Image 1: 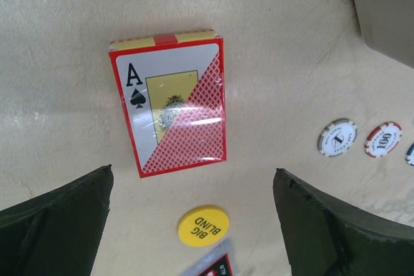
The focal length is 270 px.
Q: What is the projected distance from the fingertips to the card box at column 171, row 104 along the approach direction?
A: 1.7 in along the approach axis.
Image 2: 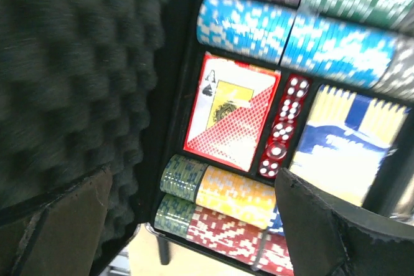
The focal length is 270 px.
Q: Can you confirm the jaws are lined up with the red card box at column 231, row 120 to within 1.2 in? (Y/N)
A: N
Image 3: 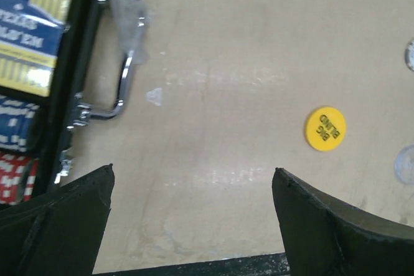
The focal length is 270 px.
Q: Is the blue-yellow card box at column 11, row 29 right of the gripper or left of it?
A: The answer is left.
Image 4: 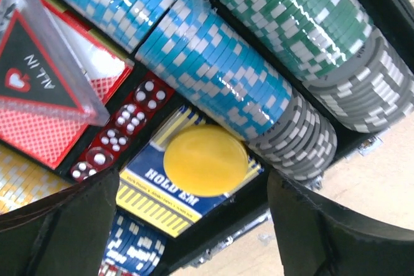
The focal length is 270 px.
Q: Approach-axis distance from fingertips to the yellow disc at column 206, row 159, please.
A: Roughly 0.3 in ahead of the tips.
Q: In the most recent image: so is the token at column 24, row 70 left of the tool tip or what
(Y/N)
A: Y
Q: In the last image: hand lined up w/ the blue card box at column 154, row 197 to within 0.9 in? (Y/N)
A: N
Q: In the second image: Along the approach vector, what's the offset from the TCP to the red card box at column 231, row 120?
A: I'd say 3.2 in.
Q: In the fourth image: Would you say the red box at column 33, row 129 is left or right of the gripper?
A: For the red box at column 33, row 129, it's left.
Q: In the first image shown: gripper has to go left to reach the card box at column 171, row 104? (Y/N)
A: Y
